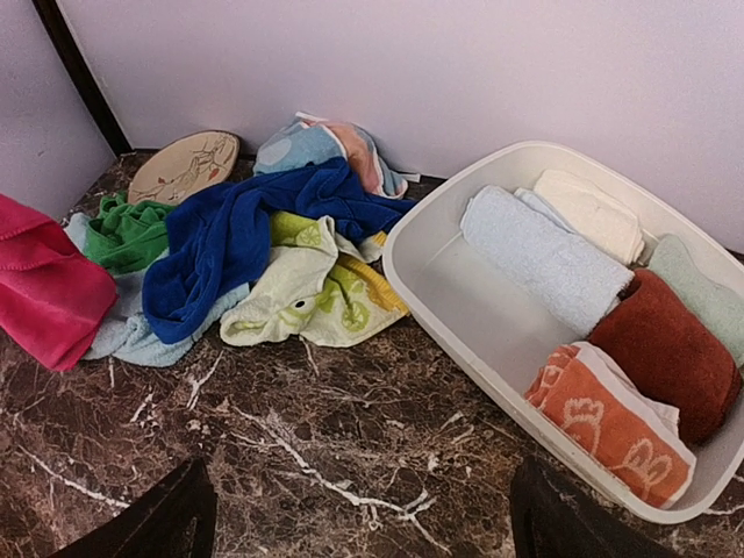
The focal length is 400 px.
Is 20 cm of forward travel too little to carry the fingertips to the point where they line up with the bunched pale cloth at column 326, row 145?
a: Yes b: No
=> a
Image-space vertical direction of the white basin at column 401, row 250 relative to the bunched pale cloth at column 326, row 145: up or down?
a: up b: down
=> b
Which horizontal direction must the royal blue towel at column 227, row 244 itself travel to be centred in the picture?
a: right b: left
=> a
Direction check: does moving the white basin at column 401, row 250 to the royal blue towel at column 227, row 244 mean going left or right in the image?
a: left b: right
=> a
In this photo, is the gripper on the left or the right side of the bunched pale cloth at column 326, row 145?
a: left b: right
=> b
Pick left or right: where is the lime-yellow towel at column 308, row 291 relative to the gripper in the picture?
a: left b: right
=> a
